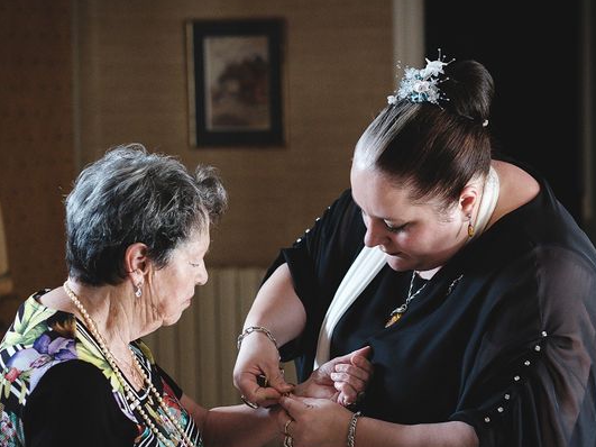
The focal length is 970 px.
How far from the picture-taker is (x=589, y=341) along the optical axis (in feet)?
5.66

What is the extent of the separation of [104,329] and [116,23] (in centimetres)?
269

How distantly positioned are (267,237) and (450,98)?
8.02ft

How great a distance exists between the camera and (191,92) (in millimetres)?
4115

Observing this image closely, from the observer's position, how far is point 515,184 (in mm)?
1852

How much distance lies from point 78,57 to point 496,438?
296cm

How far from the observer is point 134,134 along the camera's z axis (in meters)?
4.16

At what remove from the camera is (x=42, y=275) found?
396 cm

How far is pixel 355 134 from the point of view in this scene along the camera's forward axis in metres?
4.07

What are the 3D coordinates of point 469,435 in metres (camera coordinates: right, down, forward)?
(0.30, 0.37, 1.68)

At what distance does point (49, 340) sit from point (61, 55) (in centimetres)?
269

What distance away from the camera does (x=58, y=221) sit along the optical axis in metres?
4.01

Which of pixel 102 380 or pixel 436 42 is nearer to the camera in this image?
pixel 102 380

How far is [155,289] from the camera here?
5.52 ft

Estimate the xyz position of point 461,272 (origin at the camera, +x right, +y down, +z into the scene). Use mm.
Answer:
(311, 93, 1846)

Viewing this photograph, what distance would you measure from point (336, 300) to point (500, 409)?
22.0 inches

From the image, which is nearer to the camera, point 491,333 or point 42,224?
point 491,333

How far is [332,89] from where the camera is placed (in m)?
4.05

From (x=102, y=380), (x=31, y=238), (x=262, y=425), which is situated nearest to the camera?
(x=102, y=380)

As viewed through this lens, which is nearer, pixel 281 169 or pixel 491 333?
pixel 491 333

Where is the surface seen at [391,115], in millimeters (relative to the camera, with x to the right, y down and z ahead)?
(170, -198, 1783)

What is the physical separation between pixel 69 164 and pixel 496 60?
1854 millimetres

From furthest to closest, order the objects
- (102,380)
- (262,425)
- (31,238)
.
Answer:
(31,238), (262,425), (102,380)
